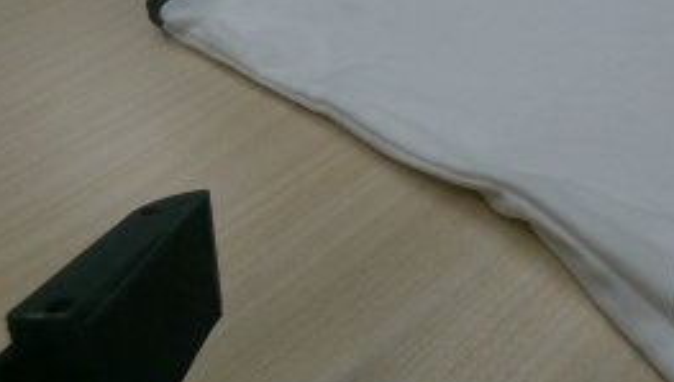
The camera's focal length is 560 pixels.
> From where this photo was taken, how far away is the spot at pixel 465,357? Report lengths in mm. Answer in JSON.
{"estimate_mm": 122}
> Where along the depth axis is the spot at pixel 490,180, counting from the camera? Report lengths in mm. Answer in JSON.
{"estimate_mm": 150}
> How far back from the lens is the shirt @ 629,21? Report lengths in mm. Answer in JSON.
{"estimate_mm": 191}
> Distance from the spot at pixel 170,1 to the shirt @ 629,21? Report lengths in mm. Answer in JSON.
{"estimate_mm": 188}
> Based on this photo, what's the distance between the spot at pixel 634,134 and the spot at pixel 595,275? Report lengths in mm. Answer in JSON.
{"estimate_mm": 53}
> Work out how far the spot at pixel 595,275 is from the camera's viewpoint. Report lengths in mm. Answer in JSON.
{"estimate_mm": 127}
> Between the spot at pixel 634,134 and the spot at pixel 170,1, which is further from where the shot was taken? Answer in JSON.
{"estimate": "spot at pixel 170,1"}
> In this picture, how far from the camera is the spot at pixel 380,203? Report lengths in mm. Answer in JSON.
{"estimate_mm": 158}
